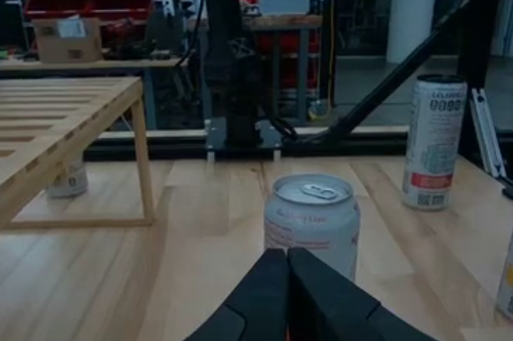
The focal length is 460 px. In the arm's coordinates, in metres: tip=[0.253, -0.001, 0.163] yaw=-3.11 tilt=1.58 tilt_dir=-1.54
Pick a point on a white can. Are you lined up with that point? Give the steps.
White can: pixel (312, 213)
Where the gripper would land if lowered vertically: below the image
Error right in the image ≈ 0.027 m
Error up in the image ≈ 0.168 m
Image right, in the arm's axes = (cos(yaw), sin(yaw)) = (cos(-3.11), sin(-3.11)) = (-1.000, -0.032)
Image up, in the arm's axes = (-sin(yaw), cos(yaw)) = (0.032, -1.000)
Move = error right × image right + error up × image up = 0.027 × (-1.000, -0.032) + 0.168 × (0.032, -1.000) = (-0.022, -0.169) m
Target = tip + move = (0.253, -0.001) + (-0.022, -0.169) = (0.231, -0.170) m
Distance to move = √((-0.022)² + (-0.169)²) = 0.170 m
Lined up (within 0.02 m)? 0.170 ≥ 0.02, so no
